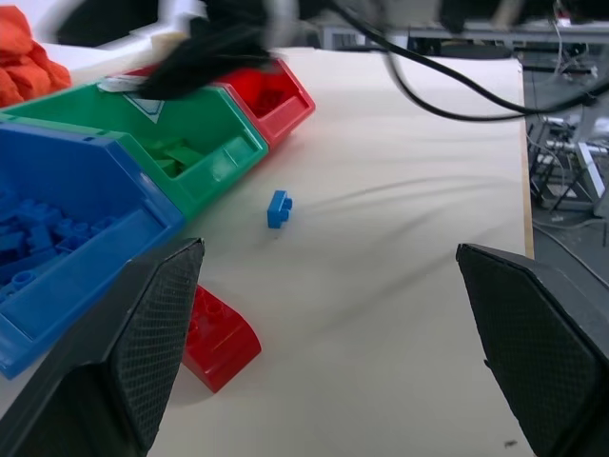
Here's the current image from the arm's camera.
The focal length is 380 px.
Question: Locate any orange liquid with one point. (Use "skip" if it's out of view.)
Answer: skip

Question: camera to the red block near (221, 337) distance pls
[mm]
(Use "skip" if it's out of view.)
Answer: 165 millimetres

